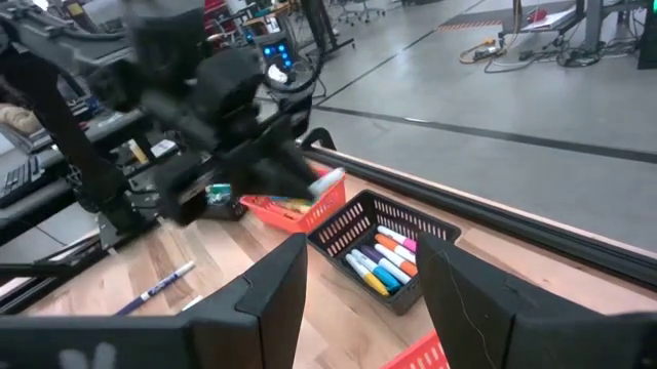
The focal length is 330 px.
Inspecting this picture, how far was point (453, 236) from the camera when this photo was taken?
343 millimetres

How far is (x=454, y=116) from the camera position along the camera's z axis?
2.372m

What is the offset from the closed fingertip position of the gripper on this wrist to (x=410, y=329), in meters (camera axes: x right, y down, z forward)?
(0.070, 0.125, 0.223)

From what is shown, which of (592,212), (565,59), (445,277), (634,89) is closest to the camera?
(445,277)

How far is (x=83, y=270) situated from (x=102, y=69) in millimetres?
519

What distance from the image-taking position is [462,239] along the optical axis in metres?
0.398

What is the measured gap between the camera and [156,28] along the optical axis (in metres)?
0.265

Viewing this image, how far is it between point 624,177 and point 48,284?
2.018 metres

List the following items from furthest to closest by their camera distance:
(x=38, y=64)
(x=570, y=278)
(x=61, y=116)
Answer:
(x=61, y=116) → (x=38, y=64) → (x=570, y=278)

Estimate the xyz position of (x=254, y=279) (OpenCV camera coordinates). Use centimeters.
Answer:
(-1.7, 2.0, 7.3)

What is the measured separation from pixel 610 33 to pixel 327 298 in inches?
126.39

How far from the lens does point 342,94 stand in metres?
3.495

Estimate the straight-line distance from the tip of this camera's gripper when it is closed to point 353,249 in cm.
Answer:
32.8

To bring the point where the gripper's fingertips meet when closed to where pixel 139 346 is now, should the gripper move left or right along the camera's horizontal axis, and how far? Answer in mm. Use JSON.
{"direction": "left", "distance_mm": 32}

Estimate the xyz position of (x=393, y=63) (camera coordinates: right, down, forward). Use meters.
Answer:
(0.723, -1.391, 3.747)

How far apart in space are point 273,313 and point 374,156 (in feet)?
7.435

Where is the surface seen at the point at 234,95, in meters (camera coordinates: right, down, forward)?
(-0.079, -0.075, 0.276)

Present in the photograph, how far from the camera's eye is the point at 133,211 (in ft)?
2.244

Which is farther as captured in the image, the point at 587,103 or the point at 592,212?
the point at 587,103

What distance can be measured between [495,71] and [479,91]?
13.98 inches

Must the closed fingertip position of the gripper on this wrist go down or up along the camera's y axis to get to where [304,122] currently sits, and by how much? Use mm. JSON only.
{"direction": "up", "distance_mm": 90}

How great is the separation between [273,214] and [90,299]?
365 millimetres

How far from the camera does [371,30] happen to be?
5.183 m

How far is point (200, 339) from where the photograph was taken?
38 mm

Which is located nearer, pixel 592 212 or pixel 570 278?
pixel 570 278

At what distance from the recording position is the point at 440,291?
0.087m

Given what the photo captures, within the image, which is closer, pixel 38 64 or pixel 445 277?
pixel 445 277
